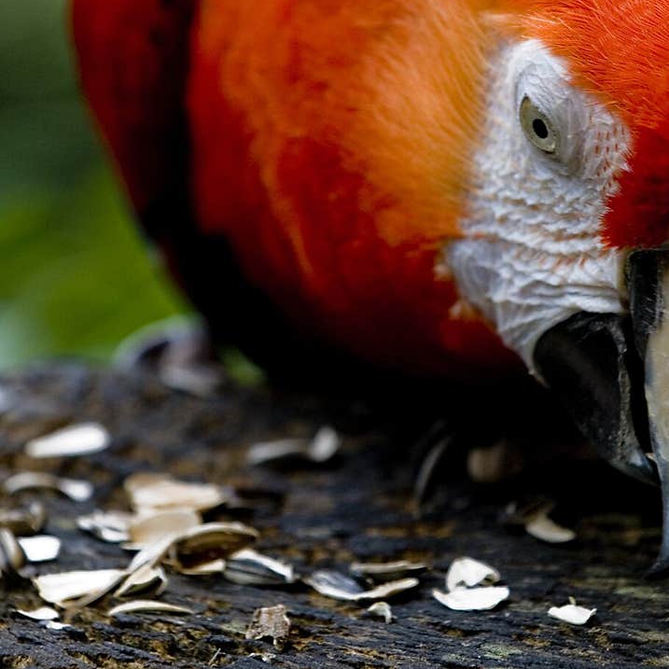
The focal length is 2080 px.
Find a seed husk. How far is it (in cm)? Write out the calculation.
Pixel: (352, 588)
Edges: (306, 581), (416, 585)
Span in pixels = sqrt((416 - 306)^2 + (585 - 581)^2) = 110 px
Real span ≈ 1.5 cm
Depth = focal length * real span / span in pixels = 2080 * 1.5 / 110 = 28.4 cm
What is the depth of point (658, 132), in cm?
24.2
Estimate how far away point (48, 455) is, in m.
0.33
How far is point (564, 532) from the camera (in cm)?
29.5
